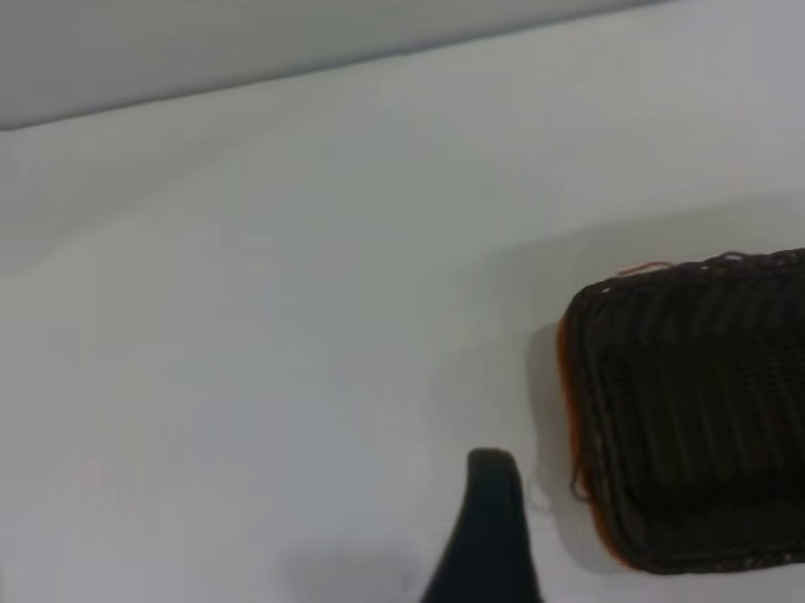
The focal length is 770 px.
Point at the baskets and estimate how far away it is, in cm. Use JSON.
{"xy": [703, 402], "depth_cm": 58.1}
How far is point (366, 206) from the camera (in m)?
0.69
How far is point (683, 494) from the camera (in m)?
0.56
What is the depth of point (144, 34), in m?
0.68
